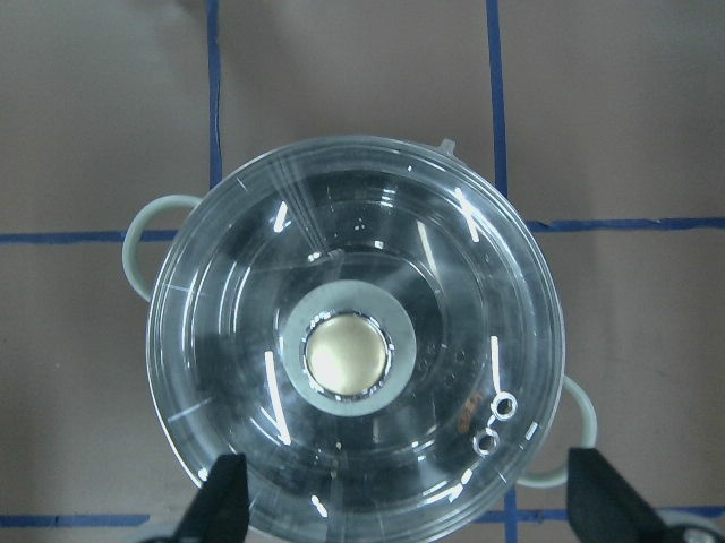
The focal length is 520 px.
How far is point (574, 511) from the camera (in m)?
0.140
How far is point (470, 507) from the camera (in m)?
0.303
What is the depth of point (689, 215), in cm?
43.7
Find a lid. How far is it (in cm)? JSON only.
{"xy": [356, 330], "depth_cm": 24.5}
